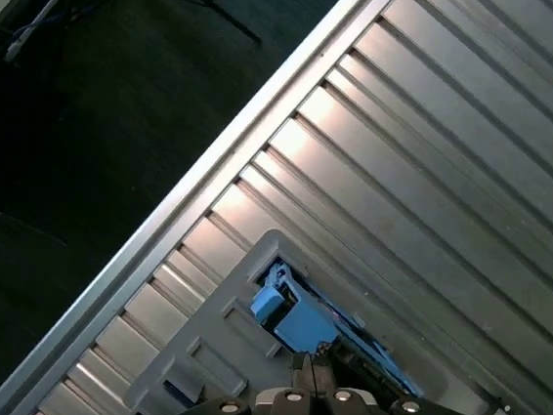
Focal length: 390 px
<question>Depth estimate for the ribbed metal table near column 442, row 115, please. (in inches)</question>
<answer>The camera is 13.9 inches from the ribbed metal table near column 442, row 115.</answer>
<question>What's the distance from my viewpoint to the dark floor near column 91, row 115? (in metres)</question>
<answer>The depth is 1.179 metres.</answer>
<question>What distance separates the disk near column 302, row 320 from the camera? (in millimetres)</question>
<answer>It's roughly 194 millimetres from the lens.</answer>
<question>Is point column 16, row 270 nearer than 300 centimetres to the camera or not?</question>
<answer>Yes.</answer>
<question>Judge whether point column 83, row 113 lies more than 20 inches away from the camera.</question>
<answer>Yes.</answer>
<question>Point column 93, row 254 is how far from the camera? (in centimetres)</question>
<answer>Somewhere near 117.6 centimetres.</answer>
